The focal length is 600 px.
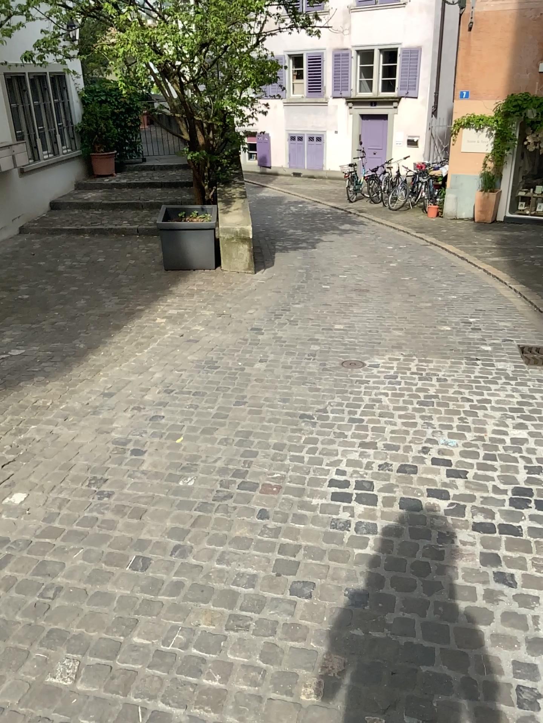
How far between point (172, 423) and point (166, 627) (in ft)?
5.10

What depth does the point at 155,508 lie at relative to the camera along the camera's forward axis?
267 cm

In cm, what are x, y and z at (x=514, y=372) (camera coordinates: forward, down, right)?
(407, 13, 166)

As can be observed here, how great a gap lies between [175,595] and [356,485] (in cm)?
102

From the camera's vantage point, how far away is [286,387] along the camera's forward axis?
395cm

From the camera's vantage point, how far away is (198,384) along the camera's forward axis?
402cm

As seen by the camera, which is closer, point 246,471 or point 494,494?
point 494,494

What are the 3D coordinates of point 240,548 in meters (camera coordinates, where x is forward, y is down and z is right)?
(2.40, 0.78, -0.12)

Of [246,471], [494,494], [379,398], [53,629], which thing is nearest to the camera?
[53,629]

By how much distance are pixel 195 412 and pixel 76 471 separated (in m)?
0.85

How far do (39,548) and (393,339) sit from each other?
3.22 metres

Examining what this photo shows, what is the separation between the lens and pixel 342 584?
2.19 metres

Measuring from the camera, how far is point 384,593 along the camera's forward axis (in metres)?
2.14

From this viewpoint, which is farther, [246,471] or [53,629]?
[246,471]

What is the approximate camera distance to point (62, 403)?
12.3 ft

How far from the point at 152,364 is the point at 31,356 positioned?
3.27 ft

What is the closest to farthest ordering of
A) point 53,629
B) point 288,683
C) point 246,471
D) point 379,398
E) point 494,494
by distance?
point 288,683
point 53,629
point 494,494
point 246,471
point 379,398

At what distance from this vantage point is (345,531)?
97.9 inches

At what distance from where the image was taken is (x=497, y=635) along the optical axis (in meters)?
1.95

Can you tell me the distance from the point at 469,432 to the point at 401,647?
5.21ft

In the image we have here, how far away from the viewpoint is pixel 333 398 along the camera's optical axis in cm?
376

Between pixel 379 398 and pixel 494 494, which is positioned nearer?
pixel 494 494

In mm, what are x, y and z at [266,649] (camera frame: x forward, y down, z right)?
(1920, 947, -14)
